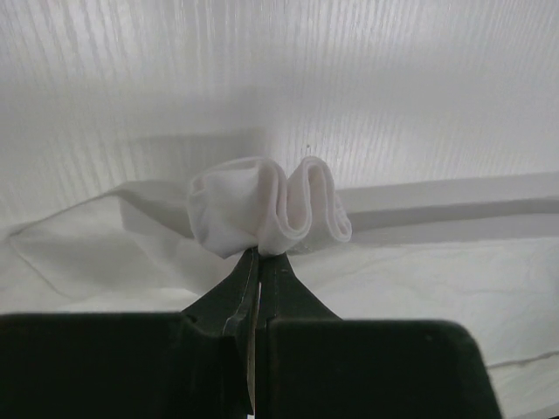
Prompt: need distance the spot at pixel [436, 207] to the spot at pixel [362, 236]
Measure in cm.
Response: approx 4.9 cm

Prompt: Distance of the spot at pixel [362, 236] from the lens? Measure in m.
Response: 0.205 m.

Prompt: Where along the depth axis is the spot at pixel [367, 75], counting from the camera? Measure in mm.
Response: Estimated at 157 mm.

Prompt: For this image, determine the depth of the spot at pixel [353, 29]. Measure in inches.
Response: 5.7 in from the camera.

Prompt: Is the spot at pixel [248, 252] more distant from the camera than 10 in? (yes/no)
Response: No.

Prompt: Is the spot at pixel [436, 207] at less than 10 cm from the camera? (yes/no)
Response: No.

